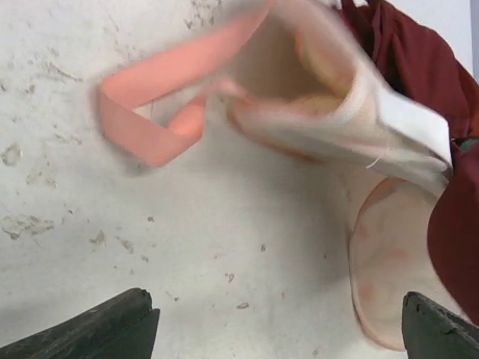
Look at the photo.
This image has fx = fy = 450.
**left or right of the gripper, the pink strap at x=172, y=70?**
left

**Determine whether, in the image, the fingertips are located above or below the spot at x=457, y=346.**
above

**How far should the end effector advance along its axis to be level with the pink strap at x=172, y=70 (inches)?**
6.4 inches

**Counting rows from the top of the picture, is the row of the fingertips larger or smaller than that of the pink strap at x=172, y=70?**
larger

